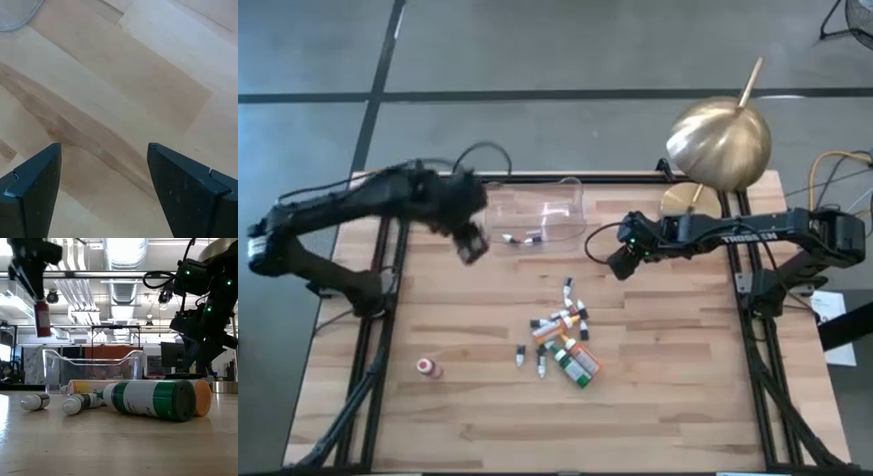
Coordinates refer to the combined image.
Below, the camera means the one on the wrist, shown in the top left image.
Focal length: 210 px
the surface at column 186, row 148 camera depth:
6.9 inches
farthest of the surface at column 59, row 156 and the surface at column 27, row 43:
the surface at column 27, row 43
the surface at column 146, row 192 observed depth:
6.6 inches
